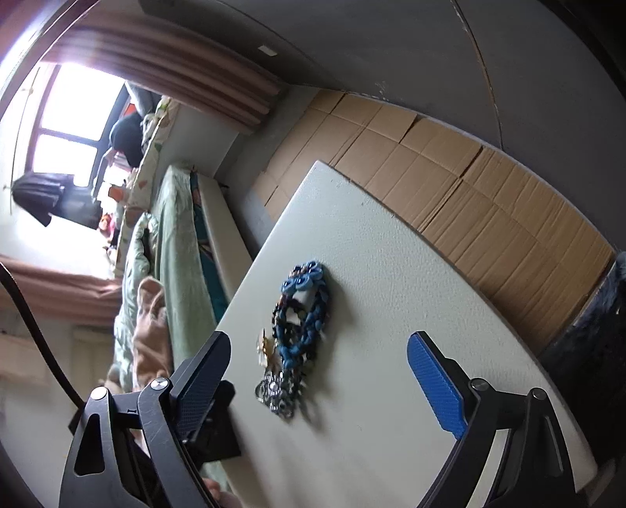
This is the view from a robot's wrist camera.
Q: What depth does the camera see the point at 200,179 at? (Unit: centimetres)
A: 128.5 cm
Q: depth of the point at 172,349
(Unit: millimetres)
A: 494 mm
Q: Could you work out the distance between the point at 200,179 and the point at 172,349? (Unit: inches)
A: 45.2 in
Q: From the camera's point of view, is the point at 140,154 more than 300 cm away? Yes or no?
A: no
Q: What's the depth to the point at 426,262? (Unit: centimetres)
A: 13.9 cm
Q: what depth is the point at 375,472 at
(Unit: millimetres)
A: 131 mm
